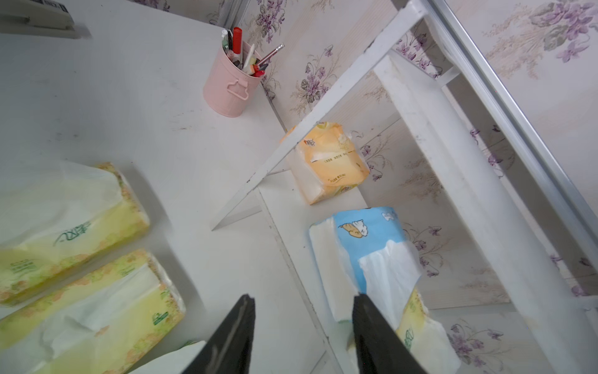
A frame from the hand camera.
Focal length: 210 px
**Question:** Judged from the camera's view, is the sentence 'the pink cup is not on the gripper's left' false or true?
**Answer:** false

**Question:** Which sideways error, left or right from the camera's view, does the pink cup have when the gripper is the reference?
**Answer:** left

